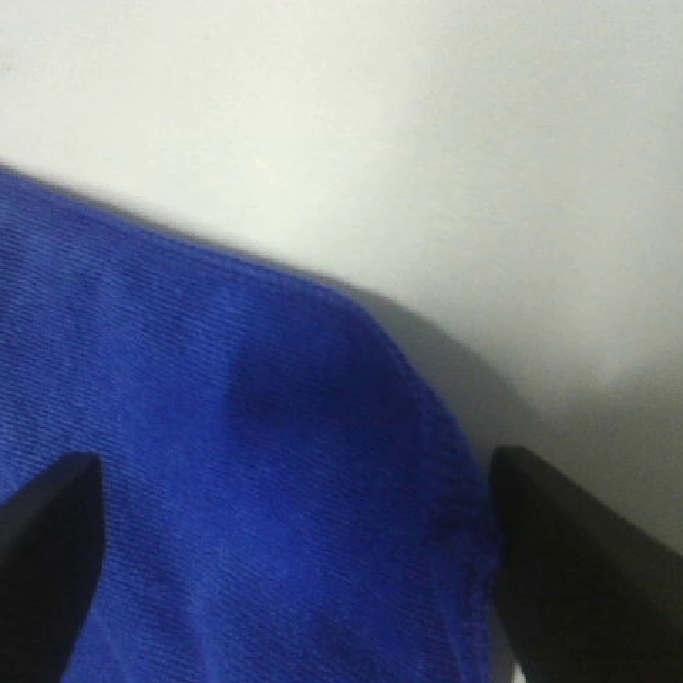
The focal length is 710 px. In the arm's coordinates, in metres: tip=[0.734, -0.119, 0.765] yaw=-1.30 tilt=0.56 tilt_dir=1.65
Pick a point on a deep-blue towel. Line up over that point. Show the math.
Deep-blue towel: at (302, 532)
Going straight down, the gripper lands at: (340, 460)
Offset right in the picture ≈ -0.008 m
Offset up in the picture ≈ -0.017 m
Picture right, in the arm's axes = (cos(yaw), sin(yaw)) = (cos(-1.30), sin(-1.30)) = (0.267, -0.964)
Picture up, in the arm's axes = (-sin(yaw), cos(yaw)) = (0.964, 0.267)
Move = offset right × picture right + offset up × picture up = -0.008 × (0.267, -0.964) + (-0.017) × (0.964, 0.267) = (-0.019, 0.003) m
Goal = tip + move = (0.734, -0.119) + (-0.019, 0.003) = (0.715, -0.116) m
Length of the move = √((-0.019)² + 0.003²) = 0.019 m
Already lined up (within 0.02 m)? 0.019 < 0.02, so yes
